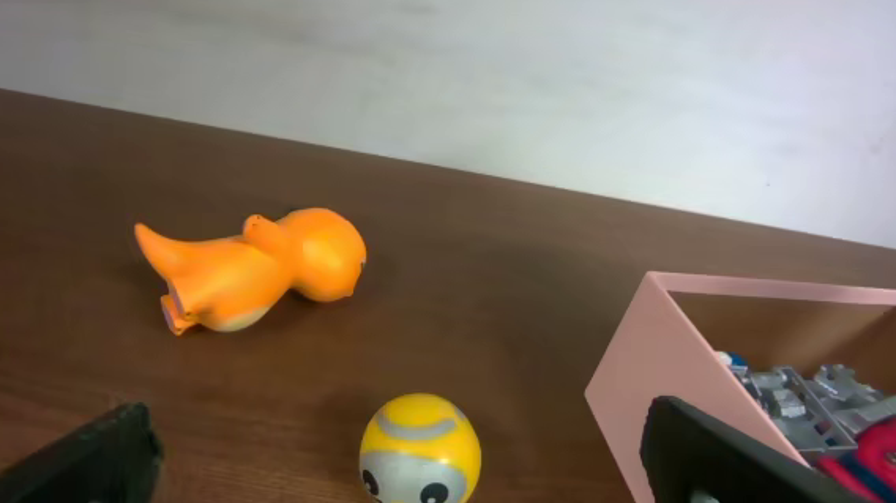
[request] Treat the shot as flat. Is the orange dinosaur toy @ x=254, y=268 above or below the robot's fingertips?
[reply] above
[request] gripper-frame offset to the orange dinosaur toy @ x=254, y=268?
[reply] left by 9.4 cm, down by 8.0 cm, forward by 20.8 cm
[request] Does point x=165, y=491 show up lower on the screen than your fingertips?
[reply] yes
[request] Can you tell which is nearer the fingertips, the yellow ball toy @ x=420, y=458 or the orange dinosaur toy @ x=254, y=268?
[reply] the yellow ball toy
